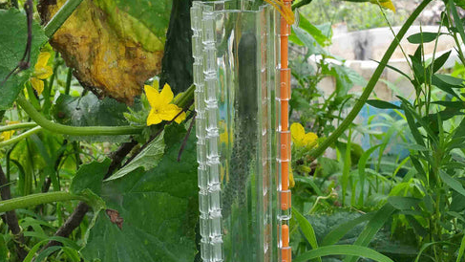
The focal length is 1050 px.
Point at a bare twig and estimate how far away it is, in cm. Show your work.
Position in the image: (82, 206)
Edge pixels: (44, 251), (133, 141)
Apparent size = sqrt((133 - 44)^2 + (251 - 141)^2) = 141 px
True size ≈ 11.2 cm
Distance = focal length * true size / apparent size = 1050 * 11.2 / 141 = 83.4 cm
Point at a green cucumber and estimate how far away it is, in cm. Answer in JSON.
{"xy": [181, 11], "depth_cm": 73.8}
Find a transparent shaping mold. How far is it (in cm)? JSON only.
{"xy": [239, 198], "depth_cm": 62.8}
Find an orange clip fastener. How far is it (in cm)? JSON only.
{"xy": [282, 191], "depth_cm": 63.0}
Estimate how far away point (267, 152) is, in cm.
62.1
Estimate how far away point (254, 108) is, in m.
0.607
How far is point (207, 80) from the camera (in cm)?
59.6
